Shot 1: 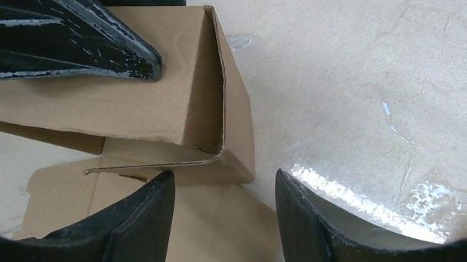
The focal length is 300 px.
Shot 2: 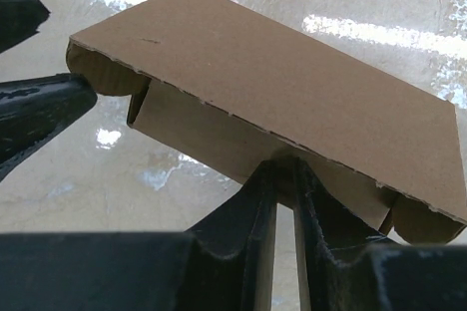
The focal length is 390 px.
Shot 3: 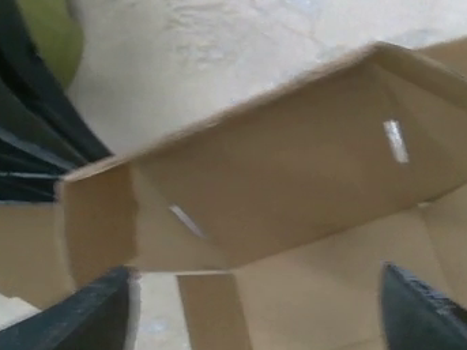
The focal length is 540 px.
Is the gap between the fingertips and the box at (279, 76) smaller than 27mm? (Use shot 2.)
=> no
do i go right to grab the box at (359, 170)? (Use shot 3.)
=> yes
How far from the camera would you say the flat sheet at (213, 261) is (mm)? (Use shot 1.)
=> 197
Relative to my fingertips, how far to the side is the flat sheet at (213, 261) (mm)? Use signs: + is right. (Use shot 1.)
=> -7
